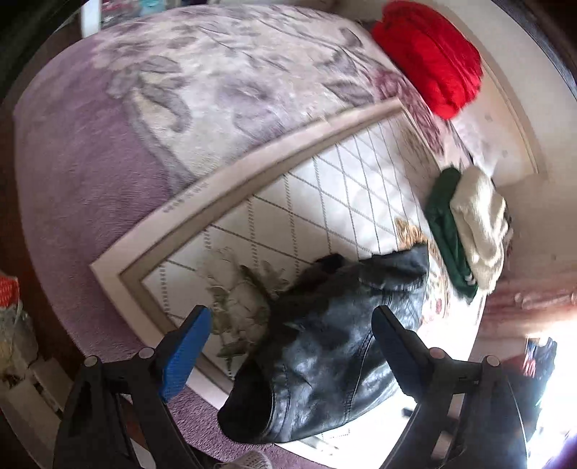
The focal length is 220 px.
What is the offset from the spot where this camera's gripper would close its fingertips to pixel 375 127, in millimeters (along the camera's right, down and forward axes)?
(172, -269, 249)

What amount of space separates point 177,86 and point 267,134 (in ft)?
0.509

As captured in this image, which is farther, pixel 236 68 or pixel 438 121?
pixel 438 121

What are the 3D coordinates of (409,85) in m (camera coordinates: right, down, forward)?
(0.442, -0.588, 0.574)

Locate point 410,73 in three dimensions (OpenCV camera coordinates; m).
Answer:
(0.513, -0.729, 0.626)

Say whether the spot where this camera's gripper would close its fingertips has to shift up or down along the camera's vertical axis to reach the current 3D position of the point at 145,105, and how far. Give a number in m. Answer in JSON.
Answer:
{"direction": "up", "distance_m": 0.215}

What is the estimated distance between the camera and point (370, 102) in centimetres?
39.9

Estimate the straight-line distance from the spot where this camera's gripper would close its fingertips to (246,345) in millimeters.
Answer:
121

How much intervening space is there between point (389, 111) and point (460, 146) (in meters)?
0.590

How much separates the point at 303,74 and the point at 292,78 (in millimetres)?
37

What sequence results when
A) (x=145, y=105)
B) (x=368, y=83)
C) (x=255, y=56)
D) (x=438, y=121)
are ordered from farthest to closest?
(x=438, y=121) > (x=368, y=83) > (x=255, y=56) > (x=145, y=105)

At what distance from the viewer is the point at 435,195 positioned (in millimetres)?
432

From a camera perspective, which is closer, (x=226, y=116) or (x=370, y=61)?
(x=226, y=116)

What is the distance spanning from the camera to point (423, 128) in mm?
510

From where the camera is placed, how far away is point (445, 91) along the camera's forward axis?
2.016 ft

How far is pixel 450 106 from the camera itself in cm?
65.3

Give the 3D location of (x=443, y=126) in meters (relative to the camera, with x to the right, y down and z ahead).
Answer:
(0.604, -0.466, 0.631)

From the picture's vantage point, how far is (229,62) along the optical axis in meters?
0.263

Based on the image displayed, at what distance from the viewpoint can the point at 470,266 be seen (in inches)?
17.12

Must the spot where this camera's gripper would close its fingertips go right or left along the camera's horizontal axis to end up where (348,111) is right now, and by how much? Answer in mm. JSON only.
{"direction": "right", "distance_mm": 110}

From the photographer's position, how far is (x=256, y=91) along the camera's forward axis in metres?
0.274

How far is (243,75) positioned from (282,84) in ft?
0.222

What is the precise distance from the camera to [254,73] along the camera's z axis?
0.280 metres

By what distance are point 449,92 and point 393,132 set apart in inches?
25.84

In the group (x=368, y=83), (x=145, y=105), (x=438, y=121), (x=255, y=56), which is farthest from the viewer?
(x=438, y=121)

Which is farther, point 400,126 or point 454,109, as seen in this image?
point 454,109

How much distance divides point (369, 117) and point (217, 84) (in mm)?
299
